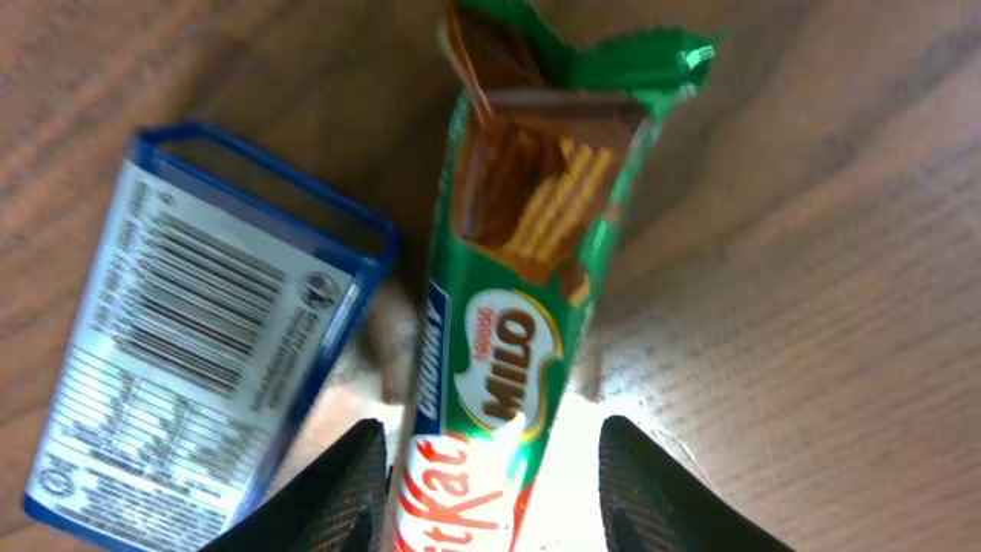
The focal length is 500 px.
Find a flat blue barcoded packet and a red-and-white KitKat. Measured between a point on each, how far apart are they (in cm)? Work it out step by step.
Flat blue barcoded packet: pixel (186, 368), depth ≈ 8.1 cm
Red-and-white KitKat: pixel (437, 499), depth ≈ 8.4 cm
Offset across the image ≈ 4.7 cm
Depth offset = 8.4 − 8.1 = 0.3 cm
Total distance = √(offset across the image² + depth offset²) = √(4.7² + 0.3²) = 4.7 cm
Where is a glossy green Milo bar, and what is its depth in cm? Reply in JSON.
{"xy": [514, 353], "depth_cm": 7.2}
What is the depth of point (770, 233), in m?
0.091
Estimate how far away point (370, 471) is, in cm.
8.7
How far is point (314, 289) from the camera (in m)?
0.076
